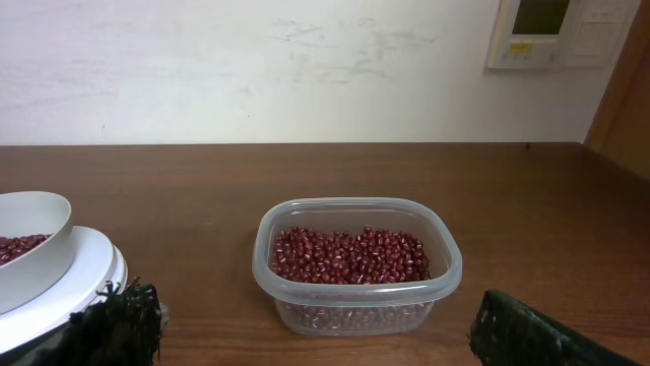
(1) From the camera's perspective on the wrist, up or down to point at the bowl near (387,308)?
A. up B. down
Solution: B
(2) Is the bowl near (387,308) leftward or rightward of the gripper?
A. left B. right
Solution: B
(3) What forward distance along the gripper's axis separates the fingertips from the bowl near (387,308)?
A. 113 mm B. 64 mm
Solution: A
